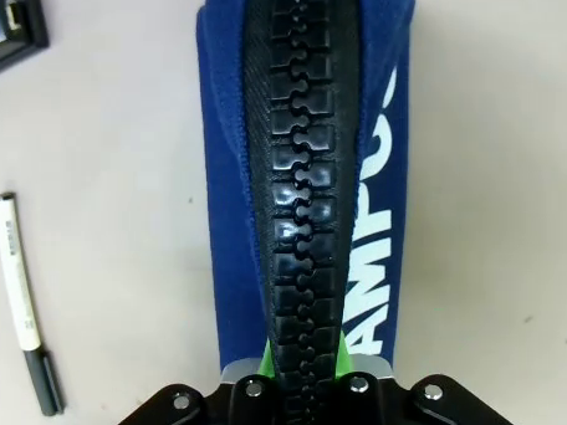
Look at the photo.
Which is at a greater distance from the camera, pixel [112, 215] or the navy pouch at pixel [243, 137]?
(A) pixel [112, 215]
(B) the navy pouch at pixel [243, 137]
A
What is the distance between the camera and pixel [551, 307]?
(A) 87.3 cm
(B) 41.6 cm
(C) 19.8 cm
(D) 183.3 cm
C
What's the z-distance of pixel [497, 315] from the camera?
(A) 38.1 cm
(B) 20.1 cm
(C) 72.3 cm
B
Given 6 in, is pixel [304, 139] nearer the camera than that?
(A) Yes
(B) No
A
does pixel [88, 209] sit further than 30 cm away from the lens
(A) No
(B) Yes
A
